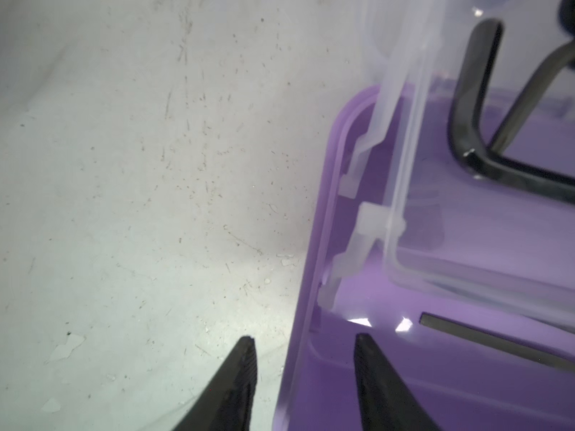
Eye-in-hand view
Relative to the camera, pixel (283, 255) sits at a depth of 17.0 centimeters.
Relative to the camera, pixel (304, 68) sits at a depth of 16.0 centimeters.
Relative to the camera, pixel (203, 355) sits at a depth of 18.4 centimeters.
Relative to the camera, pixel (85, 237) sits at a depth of 19.0 centimeters.
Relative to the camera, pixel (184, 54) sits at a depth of 17.1 centimeters.
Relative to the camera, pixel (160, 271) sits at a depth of 18.3 centimeters.
